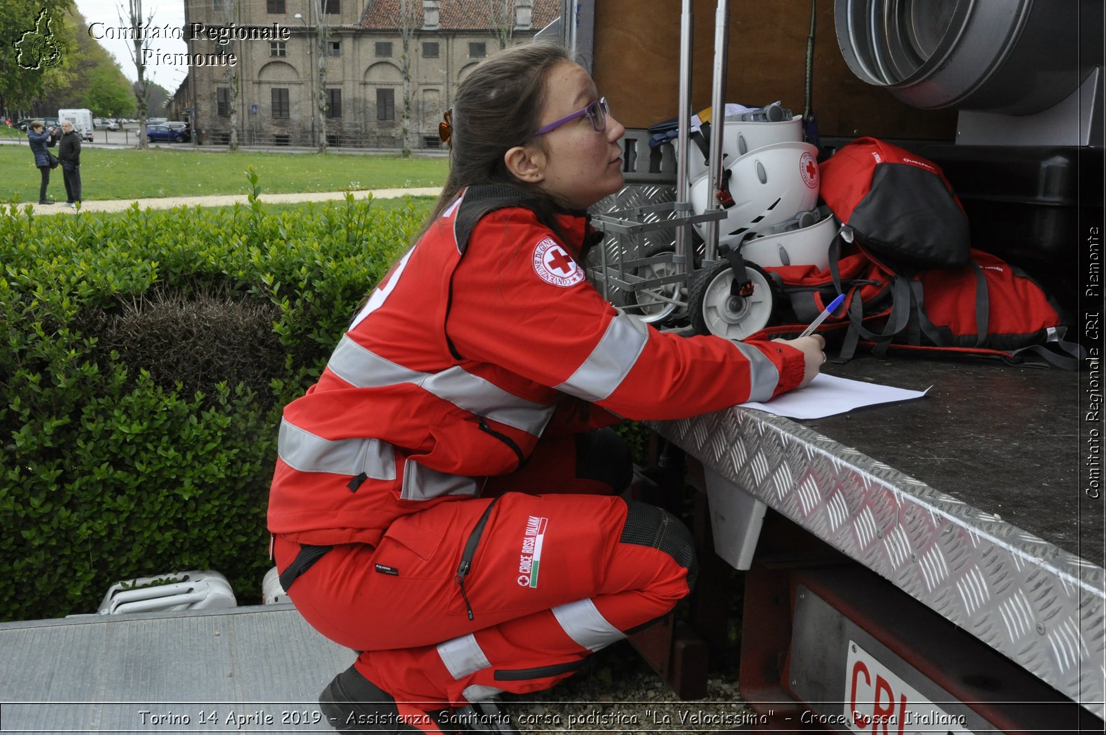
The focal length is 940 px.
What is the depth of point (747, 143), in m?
2.859
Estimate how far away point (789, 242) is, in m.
2.660
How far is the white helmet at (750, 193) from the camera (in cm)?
272.1
